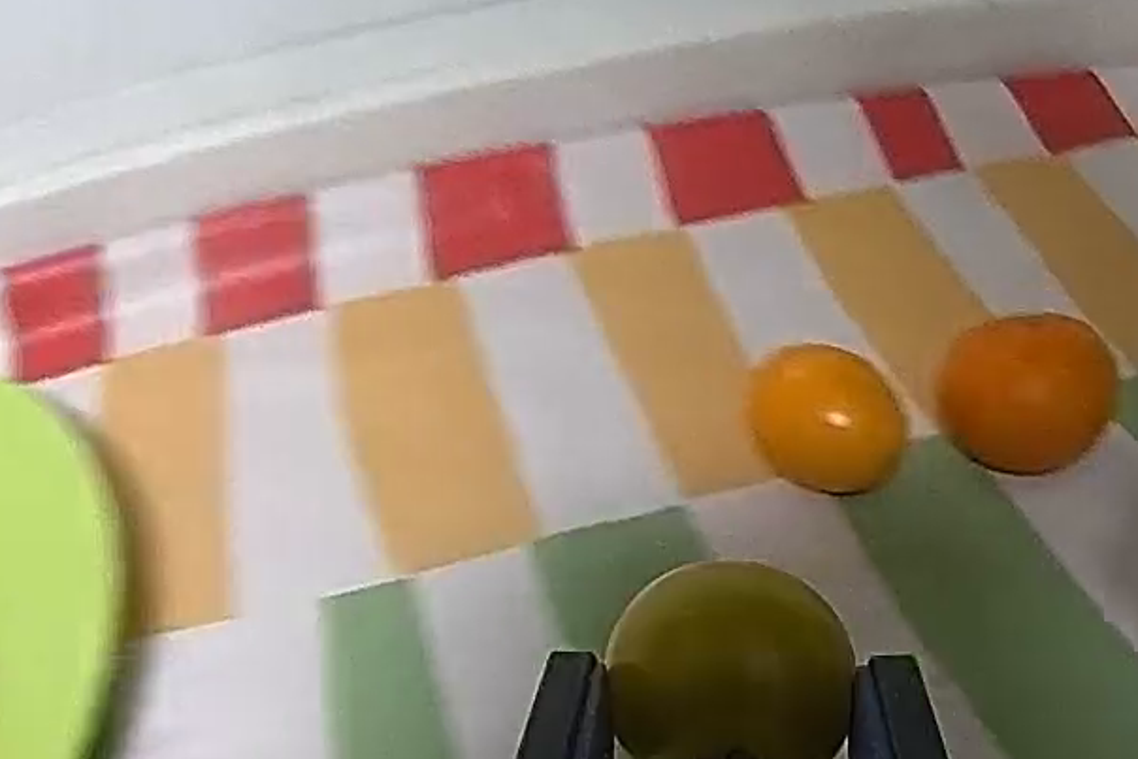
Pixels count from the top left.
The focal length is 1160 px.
Q1. On the image's horizontal axis, does the tangerine fall left or right of the green tomato seen at column 730, row 680?
A1. right

Q2. Imagine someone sliding the small orange tomato seen at column 829, row 417 over to the tangerine. Right or left, in the image?
A2. right

Q3. Is the tangerine broader than 0.1 m? (Y/N)
A3. N

Q4. Looking at the small orange tomato seen at column 829, row 417, would the green tomato seen at column 730, row 680 have to come closer to the camera or go farther from it to end up there?
A4. farther

Q5. From the camera's point of view, does the tangerine need to move closer or farther to get to the green tomato seen at column 730, row 680?
A5. closer

Q6. Is the small orange tomato seen at column 829, row 417 over 0.07 m wide? (Y/N)
A6. N

Q7. In image coordinates, must the tangerine move up or down to reach the green tomato seen at column 730, row 680?
A7. down

Q8. Where is the small orange tomato seen at column 829, row 417 vertically in the frame compared to the green tomato seen at column 730, row 680, up or down?
A8. up

